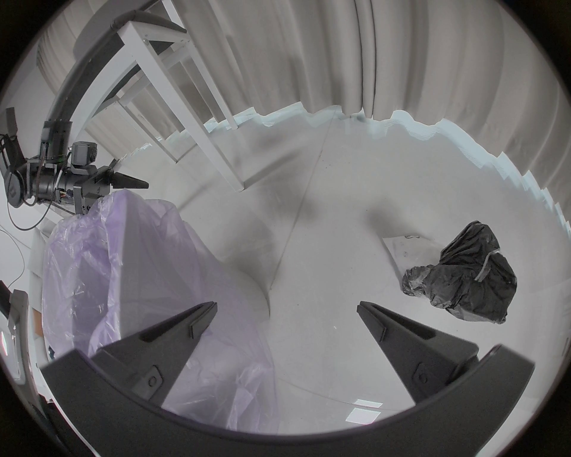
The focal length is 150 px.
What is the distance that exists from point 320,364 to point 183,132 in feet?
4.08

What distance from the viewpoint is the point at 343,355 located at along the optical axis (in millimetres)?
190

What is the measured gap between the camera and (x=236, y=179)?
1.157ft

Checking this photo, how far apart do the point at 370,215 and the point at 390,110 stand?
13.18 inches

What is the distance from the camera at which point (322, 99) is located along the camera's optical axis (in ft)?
1.31

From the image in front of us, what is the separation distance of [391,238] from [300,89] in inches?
20.64

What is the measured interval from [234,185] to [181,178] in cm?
33.0

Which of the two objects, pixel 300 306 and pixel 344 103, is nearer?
pixel 300 306

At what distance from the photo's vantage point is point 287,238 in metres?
0.30

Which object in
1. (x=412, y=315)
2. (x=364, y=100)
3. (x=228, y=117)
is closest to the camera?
(x=412, y=315)

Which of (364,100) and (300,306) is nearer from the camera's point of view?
(300,306)

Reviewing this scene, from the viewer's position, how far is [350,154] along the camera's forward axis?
0.35 m

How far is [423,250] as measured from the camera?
166mm

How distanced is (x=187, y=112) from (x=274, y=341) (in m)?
0.41

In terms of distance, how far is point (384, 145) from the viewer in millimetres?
337

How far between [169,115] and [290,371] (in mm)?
1199

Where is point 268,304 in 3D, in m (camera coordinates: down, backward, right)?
(0.135, -0.259, -0.028)

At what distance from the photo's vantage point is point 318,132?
0.42 metres

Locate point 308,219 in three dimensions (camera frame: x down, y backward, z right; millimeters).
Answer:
(-19, -304, 48)

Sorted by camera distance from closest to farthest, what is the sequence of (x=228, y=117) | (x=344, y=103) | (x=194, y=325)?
(x=194, y=325) < (x=344, y=103) < (x=228, y=117)

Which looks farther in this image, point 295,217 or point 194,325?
point 295,217

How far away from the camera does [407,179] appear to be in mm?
280

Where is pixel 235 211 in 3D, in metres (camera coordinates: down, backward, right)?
(-0.044, -0.364, -0.120)
